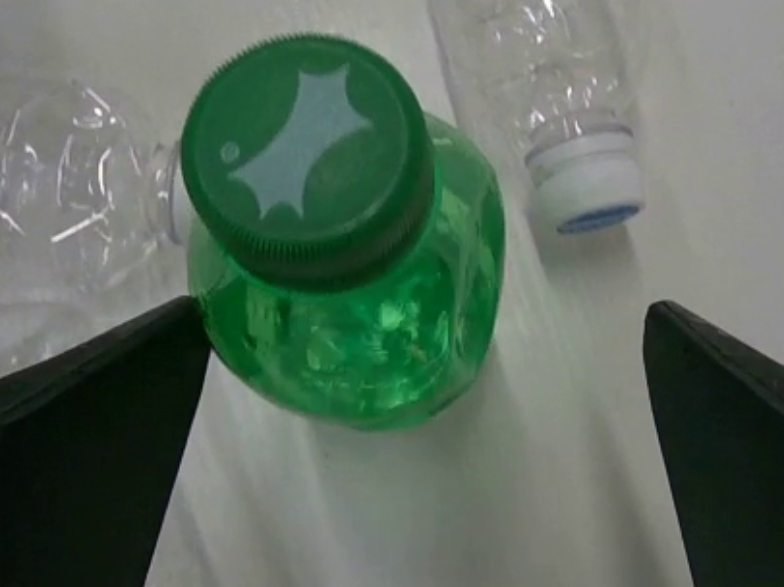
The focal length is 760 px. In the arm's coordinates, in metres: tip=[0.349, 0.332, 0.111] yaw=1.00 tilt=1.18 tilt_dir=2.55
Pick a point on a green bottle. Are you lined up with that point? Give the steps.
Green bottle: at (346, 234)
Spot straight below the gripper: (421, 317)
Error right in the picture ≈ -0.008 m
Error up in the picture ≈ -0.003 m
Picture right, in the arm's axes = (cos(yaw), sin(yaw)) = (cos(1.00), sin(1.00)) = (0.540, 0.841)
Picture up, in the arm's axes = (-sin(yaw), cos(yaw)) = (-0.841, 0.540)
Move = error right · picture right + error up · picture up = -0.008 · (0.540, 0.841) + (-0.003) · (-0.841, 0.540) = (-0.002, -0.008) m
Goal = tip + move = (0.349, 0.332) + (-0.002, -0.008) = (0.347, 0.324) m
Distance to move = √((-0.002)² + (-0.008)²) = 0.008 m
Lined up (within 0.02 m)? 0.008 < 0.02, so yes
